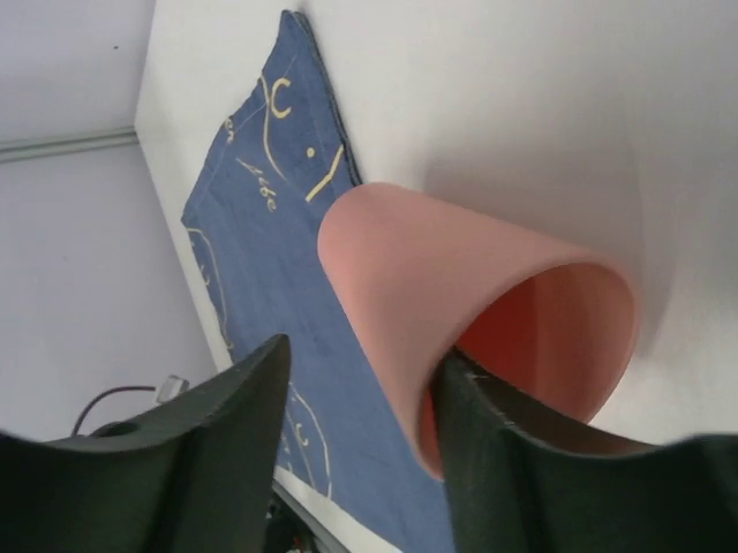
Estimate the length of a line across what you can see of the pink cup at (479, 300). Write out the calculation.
Actual span ≈ 7.6 cm
Endpoints: (366, 355), (586, 249)
Span in the image = √((586 - 366)² + (355 - 249)²) = 244 px
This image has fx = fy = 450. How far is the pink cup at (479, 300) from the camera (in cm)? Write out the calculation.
Depth = focal length · actual span / span in the image = 450 · 7.6 / 244 = 14.0 cm
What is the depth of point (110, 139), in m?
0.907
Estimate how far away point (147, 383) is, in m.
0.935
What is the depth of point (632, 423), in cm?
17.7
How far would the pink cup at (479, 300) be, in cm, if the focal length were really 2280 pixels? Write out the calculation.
Depth = focal length · actual span / span in the image = 2280 · 7.6 / 244 = 71.0 cm
